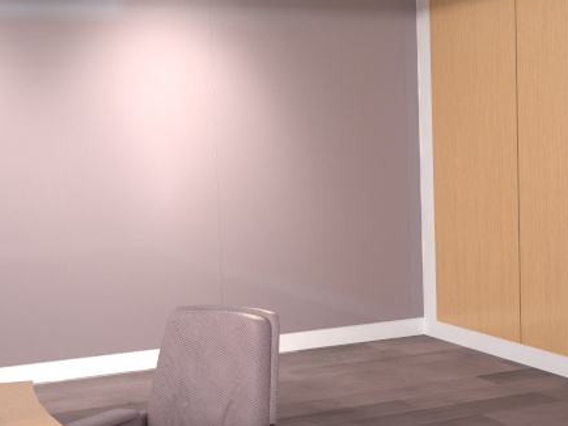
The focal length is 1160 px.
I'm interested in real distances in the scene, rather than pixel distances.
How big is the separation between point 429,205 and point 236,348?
4638 millimetres

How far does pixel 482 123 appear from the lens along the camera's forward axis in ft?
24.9

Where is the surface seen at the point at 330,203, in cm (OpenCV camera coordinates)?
(33, -6, 817)

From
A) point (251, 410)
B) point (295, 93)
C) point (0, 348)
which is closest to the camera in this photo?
point (251, 410)

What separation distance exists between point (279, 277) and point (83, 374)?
57.5 inches

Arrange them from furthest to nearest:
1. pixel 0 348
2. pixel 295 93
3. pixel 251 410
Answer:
pixel 295 93
pixel 0 348
pixel 251 410

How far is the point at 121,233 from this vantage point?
7.60 metres

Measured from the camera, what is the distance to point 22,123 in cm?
734

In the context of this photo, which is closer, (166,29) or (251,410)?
(251,410)

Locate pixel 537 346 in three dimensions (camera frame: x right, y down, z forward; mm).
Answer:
(1586, 837, 7154)

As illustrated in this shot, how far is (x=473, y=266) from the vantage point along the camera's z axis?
781 centimetres

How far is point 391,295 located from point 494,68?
1.89 meters

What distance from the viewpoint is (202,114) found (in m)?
7.77

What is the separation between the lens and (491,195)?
7545 mm

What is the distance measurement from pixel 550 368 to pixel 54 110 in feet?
11.4

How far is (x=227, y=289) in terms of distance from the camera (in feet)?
25.9

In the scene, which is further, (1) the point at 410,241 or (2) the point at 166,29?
(1) the point at 410,241

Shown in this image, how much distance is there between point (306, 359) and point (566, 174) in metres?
2.19

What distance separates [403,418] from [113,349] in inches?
91.0

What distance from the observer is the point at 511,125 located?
7.28 meters

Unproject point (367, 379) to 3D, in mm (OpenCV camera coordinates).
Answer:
(511, 1022, 7097)

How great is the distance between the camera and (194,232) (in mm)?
7793
